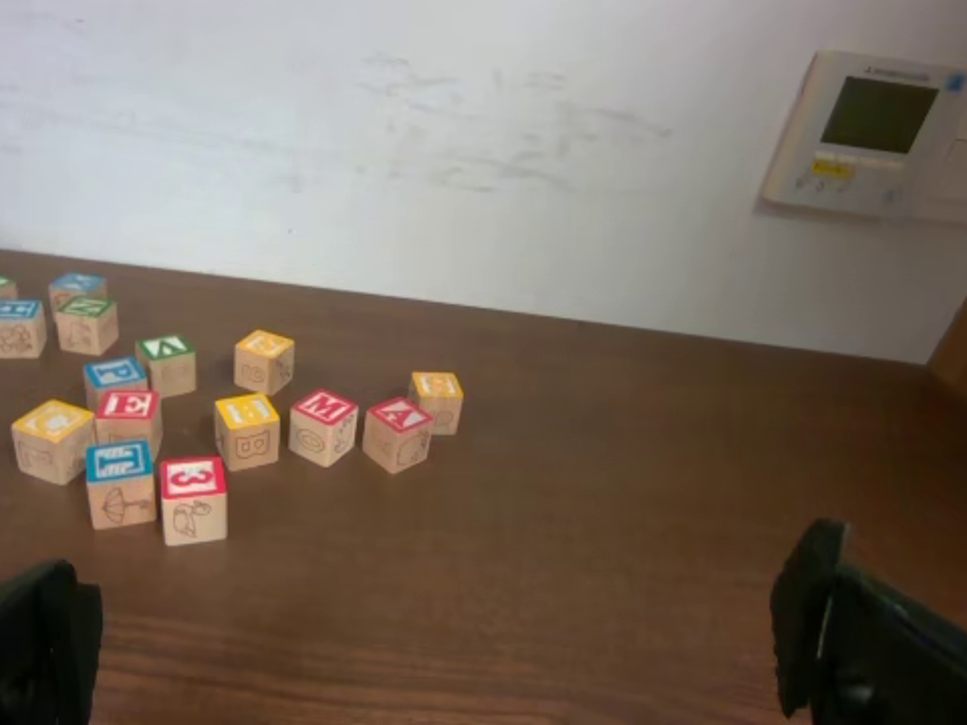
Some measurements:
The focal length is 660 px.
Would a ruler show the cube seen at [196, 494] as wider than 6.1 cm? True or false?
false
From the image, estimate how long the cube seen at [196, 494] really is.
End to end, the cube seen at [196, 494] spans about 42 mm.
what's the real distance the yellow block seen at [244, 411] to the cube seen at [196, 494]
From the yellow block seen at [244, 411] to the cube seen at [196, 494] it is 75 mm.
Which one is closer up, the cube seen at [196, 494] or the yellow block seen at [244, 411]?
In this photo, of the cube seen at [196, 494] and the yellow block seen at [244, 411], the one closer to the camera is the cube.
